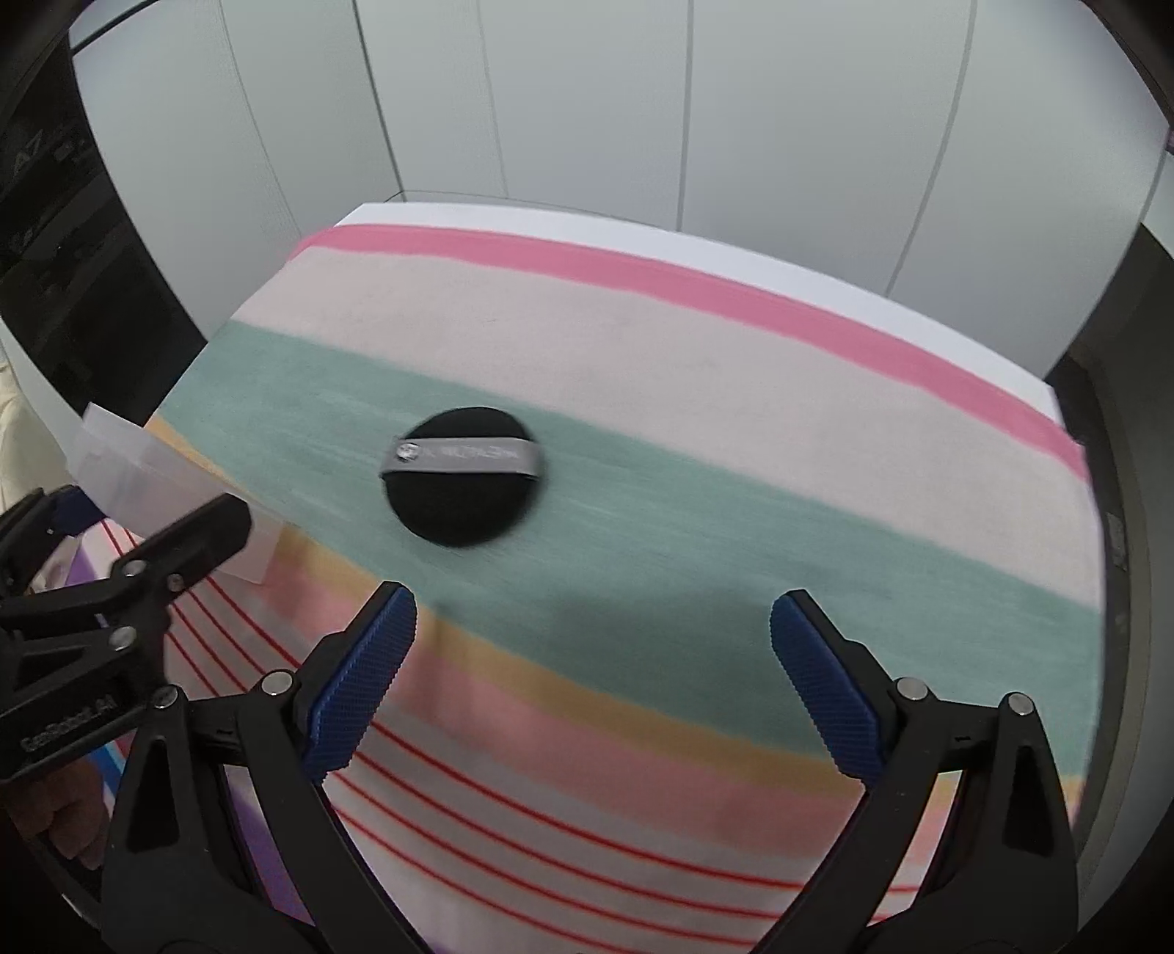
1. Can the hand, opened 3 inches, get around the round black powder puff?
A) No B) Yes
B) Yes
